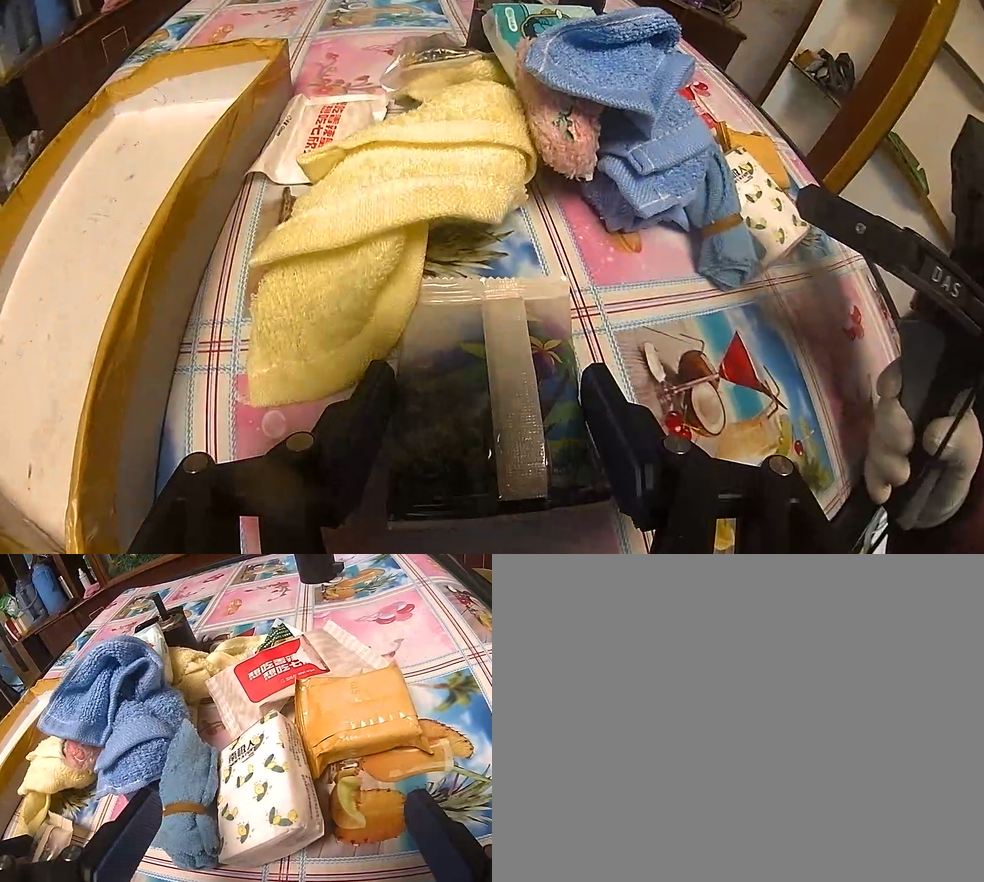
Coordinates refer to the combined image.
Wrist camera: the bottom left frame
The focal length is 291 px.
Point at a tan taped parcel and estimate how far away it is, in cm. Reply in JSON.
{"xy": [357, 718], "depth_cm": 16.0}
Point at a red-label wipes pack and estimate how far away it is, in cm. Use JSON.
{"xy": [282, 670], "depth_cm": 20.0}
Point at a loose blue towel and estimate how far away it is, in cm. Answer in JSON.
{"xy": [117, 699], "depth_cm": 16.1}
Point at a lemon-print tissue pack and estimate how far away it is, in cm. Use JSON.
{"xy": [263, 793], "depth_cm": 13.1}
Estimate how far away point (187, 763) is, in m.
0.152
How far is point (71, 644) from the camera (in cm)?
51.4
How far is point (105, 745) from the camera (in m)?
0.162
